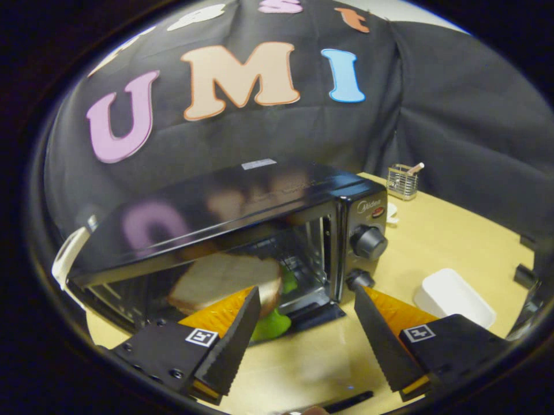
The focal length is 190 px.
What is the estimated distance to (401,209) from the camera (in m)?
0.416

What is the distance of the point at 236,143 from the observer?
53.2 cm

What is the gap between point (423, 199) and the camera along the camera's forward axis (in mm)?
433

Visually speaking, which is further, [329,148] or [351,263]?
[329,148]

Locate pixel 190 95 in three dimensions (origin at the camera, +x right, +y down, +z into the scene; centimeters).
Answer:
(-27.2, -36.9, 41.3)

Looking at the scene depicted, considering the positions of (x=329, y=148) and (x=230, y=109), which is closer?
(x=230, y=109)

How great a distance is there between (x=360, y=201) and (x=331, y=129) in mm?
579

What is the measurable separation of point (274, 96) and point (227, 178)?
44.2 centimetres

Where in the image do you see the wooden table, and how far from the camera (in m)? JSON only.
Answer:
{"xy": [455, 230], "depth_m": 0.271}

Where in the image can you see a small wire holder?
[401,181]

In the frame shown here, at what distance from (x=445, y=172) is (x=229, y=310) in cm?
100.1

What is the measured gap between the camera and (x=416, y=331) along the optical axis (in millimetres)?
49

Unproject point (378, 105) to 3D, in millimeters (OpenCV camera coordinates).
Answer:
(406, -513, 609)

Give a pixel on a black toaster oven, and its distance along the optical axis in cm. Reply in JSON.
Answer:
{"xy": [258, 202], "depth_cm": 15.0}

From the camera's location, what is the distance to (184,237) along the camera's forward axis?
0.386ft

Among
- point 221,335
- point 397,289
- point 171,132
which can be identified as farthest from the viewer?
point 171,132

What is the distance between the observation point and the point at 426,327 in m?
0.048

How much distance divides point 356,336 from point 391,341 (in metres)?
0.152

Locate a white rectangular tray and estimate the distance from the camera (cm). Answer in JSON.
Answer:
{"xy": [455, 297], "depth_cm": 13.3}

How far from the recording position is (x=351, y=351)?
0.137 meters

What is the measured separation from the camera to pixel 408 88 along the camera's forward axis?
592mm
